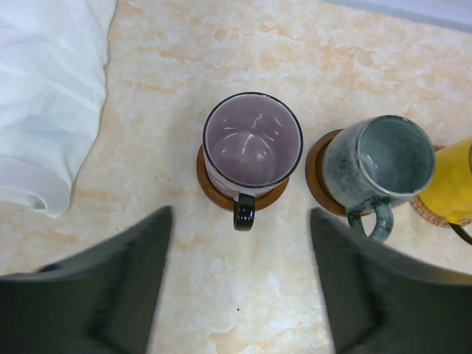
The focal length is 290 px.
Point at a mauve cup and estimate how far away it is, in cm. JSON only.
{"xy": [253, 139], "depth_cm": 33.6}
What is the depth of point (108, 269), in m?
0.08
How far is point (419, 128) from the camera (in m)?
0.27
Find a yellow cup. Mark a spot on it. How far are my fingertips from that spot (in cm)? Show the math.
Where the fingertips would meet: at (241, 214), depth ≈ 14.9 cm
Yellow cup: at (446, 197), depth ≈ 30.9 cm
Forward = object depth − fingertip depth = 30.9 − 14.9 = 16.0 cm
Right of the fingertips ≈ 22.4 cm
Down from the fingertips ≈ 0.2 cm
Distance = √(forward² + right² + down²) = √(16.0² + 22.4² + 0.2²) = 27.5 cm
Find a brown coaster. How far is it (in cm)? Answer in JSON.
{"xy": [218, 199], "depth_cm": 32.0}
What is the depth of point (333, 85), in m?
0.38
